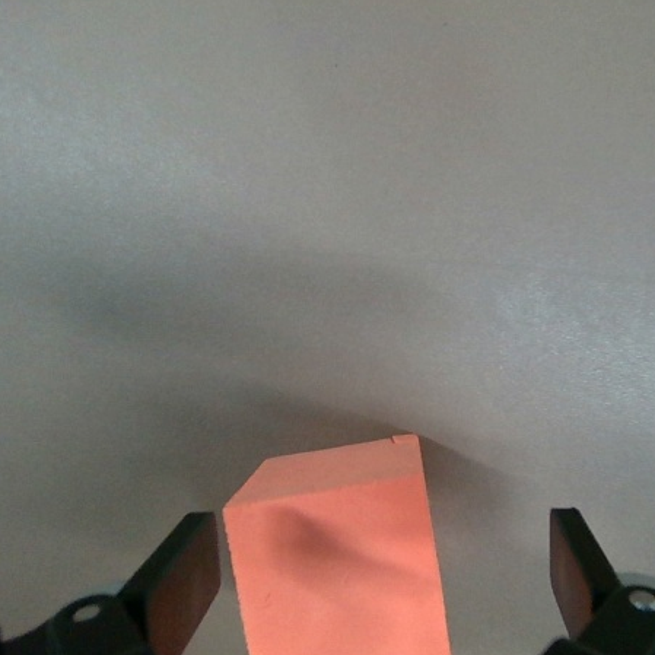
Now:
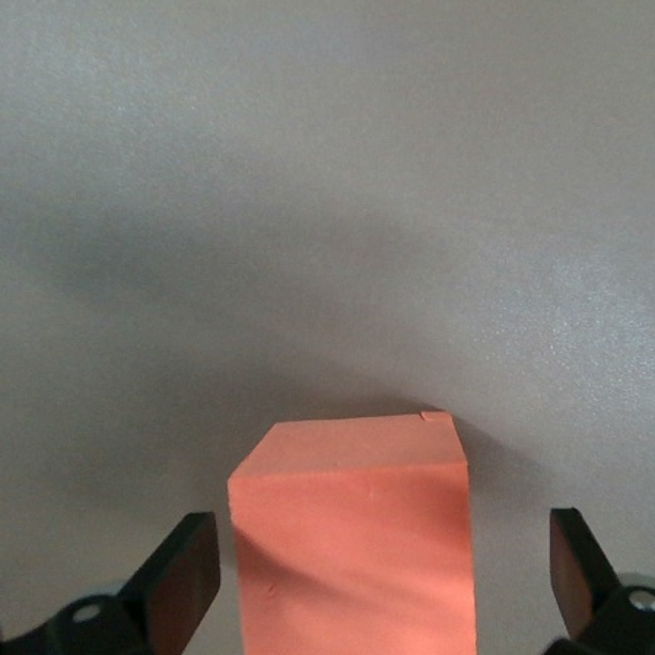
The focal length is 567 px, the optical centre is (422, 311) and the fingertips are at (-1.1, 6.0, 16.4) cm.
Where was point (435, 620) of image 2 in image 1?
[411, 619]
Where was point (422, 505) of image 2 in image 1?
[392, 517]
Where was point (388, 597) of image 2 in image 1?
[369, 600]
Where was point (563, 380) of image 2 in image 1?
[514, 395]
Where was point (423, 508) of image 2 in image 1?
[392, 519]
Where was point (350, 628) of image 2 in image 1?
[338, 628]
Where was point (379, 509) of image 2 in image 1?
[355, 522]
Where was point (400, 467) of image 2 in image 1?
[372, 485]
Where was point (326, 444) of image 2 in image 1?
[308, 471]
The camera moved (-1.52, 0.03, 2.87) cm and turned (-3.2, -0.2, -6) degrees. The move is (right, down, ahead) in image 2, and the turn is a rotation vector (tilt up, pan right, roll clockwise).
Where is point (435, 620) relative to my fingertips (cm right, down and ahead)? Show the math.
In image 1: (411, 619)
Lens distortion: small
Without the rotation = (411, 619) rotated by (3.2, 0.2, 6) degrees = (384, 577)
Shift in x = 384 − 435 = -51 px
Pixels from centre = 384 − 422 = -38 px
Depth = (focal length × move right − pixels from centre × move ahead) ÷ shift = (567 × (-1.52) − (-38) × 2.87) ÷ (-51) = (-861.84 − (-109.06)) ÷ (-51) = -752.78 ÷ (-51) = 14.8 cm
Right of the camera = (x − centre x) × depth ÷ focal length = (435 − 422) × 14.8 ÷ 567 = 0.3 cm
Down from the camera = (y − centre y) × depth ÷ focal length = (620 − 311) × 14.8 ÷ 567 = 8.1 cm
Offset = (right, down, depth) − fingertips = (0.3, 8.1, 14.8) − (-1.1, 6.0, 16.4) = (1.4, 2.1, -1.6) cm
Between the fingers? no
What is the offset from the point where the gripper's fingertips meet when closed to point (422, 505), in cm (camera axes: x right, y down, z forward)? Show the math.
In image 1: (392, 517)
Lens distortion: small
Without the rotation = (392, 517) rotated by (3.2, 0.2, 6) degrees = (375, 478)
Shift in x = 375 − 422 = -47 px
Pixels from centre = 375 − 422 = -47 px
Depth = (focal length × move right − pixels from centre × move ahead) ÷ shift = (567 × (-1.52) − (-47) × 2.87) ÷ (-47) = (-861.84 − (-134.89)) ÷ (-47) = -726.95 ÷ (-47) = 15.5 cm
Right of the camera = (x − centre x) × depth ÷ focal length = (422 − 422) × 15.5 ÷ 567 = 0.0 cm
Down from the camera = (y − centre y) × depth ÷ focal length = (505 − 311) × 15.5 ÷ 567 = 5.3 cm
Offset = (right, down, depth) − fingertips = (0.0, 5.3, 15.5) − (-1.1, 6.0, 16.4) = (1.1, -0.7, -0.9) cm
Between the fingers? yes
